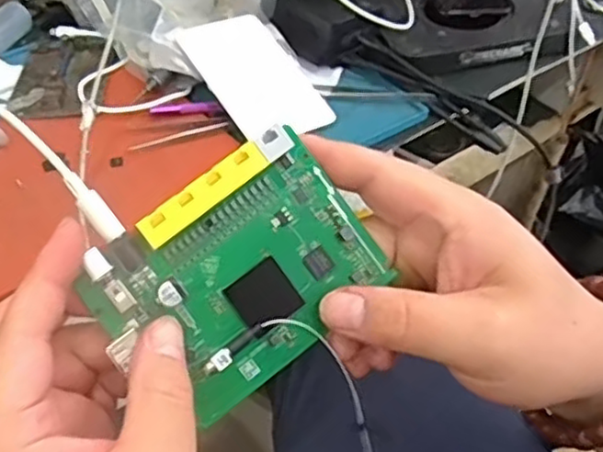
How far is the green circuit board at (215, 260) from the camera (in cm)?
27.1
